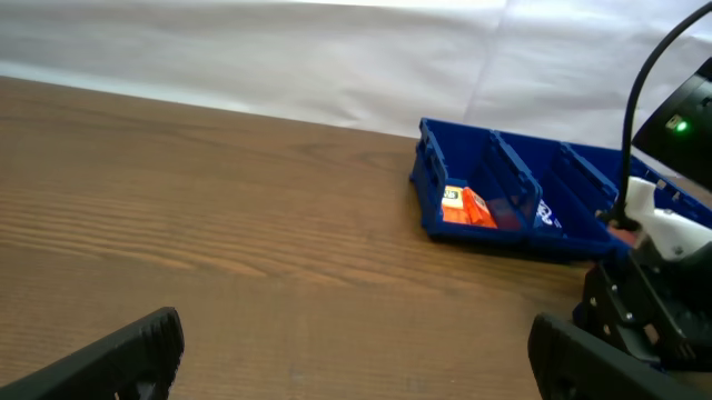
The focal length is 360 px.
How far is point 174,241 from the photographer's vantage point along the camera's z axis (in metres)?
0.330

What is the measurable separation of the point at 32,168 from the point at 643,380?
0.511 meters

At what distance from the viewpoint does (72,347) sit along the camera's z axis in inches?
9.31

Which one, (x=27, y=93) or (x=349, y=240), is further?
(x=27, y=93)

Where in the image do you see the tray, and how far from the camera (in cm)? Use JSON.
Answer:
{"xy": [428, 189], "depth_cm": 40.2}

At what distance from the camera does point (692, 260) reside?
23.5cm

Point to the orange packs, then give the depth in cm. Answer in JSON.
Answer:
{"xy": [467, 208], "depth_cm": 39.8}

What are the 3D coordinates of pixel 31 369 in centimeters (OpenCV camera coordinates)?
(-19.6, 10.4, 22.2)

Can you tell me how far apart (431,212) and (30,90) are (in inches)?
23.98

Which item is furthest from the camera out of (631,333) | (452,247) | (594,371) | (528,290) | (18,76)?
(18,76)

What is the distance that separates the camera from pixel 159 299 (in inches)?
10.94

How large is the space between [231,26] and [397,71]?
252mm

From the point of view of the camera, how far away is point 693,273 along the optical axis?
0.231 meters

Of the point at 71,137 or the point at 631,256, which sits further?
the point at 71,137

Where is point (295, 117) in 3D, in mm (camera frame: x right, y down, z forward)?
(-87, -139, 596)

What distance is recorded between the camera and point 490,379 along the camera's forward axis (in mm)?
267

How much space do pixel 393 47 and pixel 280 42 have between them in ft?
0.545

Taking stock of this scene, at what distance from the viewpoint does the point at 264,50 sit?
1.763 ft

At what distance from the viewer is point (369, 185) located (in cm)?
46.9
